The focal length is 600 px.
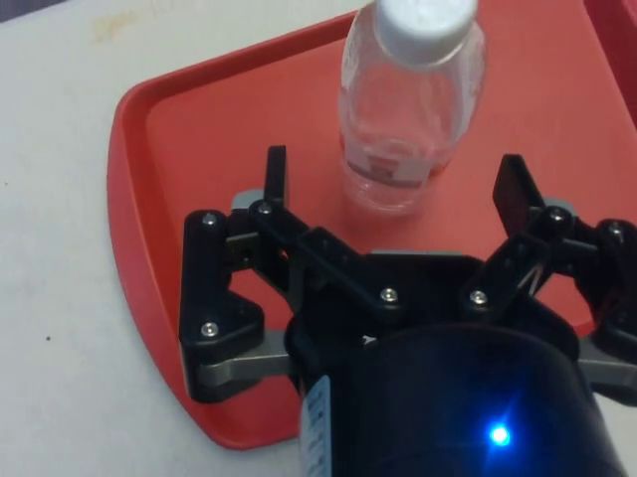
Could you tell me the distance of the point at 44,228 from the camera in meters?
0.43

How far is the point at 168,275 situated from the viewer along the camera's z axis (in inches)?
15.82

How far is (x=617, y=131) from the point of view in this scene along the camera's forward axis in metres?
0.41

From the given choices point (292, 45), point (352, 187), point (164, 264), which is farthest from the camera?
point (292, 45)

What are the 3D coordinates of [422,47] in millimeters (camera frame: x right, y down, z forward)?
(33, -66, 197)

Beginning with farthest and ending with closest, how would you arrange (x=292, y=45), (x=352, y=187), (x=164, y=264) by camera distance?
1. (x=292, y=45)
2. (x=164, y=264)
3. (x=352, y=187)

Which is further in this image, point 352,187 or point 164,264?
point 164,264

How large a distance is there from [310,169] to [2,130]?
0.23 meters

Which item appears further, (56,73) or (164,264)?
(56,73)

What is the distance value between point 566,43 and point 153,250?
31.8cm

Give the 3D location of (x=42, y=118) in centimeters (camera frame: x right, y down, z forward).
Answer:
(-20.2, -9.5, 44.4)

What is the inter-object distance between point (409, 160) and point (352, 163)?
41 millimetres

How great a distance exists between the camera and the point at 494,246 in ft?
1.35

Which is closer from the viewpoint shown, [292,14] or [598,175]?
[598,175]

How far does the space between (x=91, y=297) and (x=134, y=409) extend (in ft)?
0.27

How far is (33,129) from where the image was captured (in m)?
0.44

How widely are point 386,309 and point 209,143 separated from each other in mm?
321

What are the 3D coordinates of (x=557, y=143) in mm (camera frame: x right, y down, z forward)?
(162, -73, 417)

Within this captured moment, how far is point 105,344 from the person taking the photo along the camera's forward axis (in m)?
0.42

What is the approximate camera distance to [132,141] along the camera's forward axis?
1.374ft

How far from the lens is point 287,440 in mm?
405

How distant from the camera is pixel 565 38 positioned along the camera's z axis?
0.43m

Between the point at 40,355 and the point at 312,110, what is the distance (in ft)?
0.83
